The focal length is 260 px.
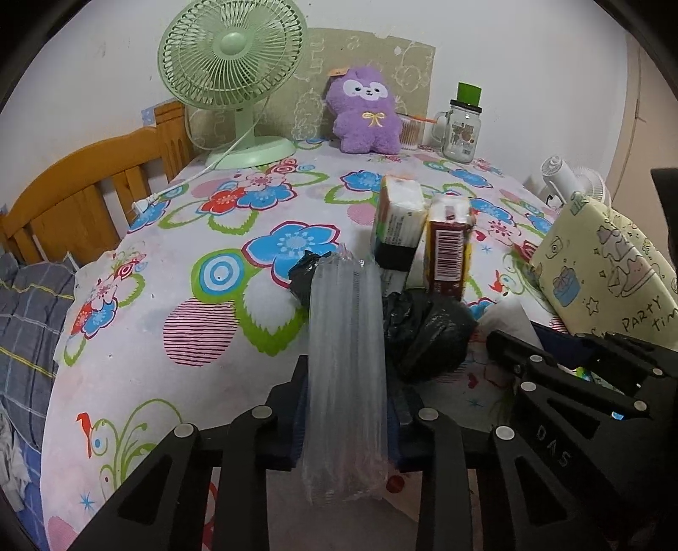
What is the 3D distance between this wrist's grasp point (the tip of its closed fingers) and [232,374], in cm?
6.3

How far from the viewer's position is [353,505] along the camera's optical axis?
3.55 inches

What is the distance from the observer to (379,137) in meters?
0.418

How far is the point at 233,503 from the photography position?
0.134ft

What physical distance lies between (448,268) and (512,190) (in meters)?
0.428

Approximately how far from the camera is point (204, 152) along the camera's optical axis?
0.470 meters

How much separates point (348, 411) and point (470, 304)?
0.459ft

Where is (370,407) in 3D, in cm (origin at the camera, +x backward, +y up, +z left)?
(-8.6, -3.9, -1.0)

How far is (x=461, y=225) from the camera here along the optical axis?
0.115 meters

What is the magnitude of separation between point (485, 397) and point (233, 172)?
0.428 metres

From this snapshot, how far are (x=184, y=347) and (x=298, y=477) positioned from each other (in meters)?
0.104

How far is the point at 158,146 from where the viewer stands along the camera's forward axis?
391 mm

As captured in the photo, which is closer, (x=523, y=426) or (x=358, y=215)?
(x=523, y=426)

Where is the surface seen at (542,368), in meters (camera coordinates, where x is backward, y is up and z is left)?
(-0.088, -0.032, -0.089)

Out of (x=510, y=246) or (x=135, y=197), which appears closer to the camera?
(x=510, y=246)

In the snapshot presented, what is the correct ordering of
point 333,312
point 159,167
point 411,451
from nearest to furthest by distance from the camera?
point 411,451
point 333,312
point 159,167

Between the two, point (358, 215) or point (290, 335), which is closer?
point (290, 335)

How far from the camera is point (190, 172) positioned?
1.214 feet

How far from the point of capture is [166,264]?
195mm

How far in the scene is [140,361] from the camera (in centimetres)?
13.0

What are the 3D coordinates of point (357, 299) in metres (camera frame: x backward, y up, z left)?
(-0.106, -0.001, -0.006)

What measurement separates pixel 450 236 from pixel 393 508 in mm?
133

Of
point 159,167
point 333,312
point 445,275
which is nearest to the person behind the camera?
point 333,312

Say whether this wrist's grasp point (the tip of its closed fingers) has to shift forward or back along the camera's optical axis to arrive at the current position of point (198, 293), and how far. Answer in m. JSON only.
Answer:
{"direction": "forward", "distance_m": 0.043}

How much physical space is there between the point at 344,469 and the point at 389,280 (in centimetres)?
10.8

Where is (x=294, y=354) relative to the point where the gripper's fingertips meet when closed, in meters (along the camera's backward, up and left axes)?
(-0.016, 0.002, 0.027)

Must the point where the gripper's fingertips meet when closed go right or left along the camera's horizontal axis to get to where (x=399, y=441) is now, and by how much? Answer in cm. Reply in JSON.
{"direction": "right", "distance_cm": 1.8}
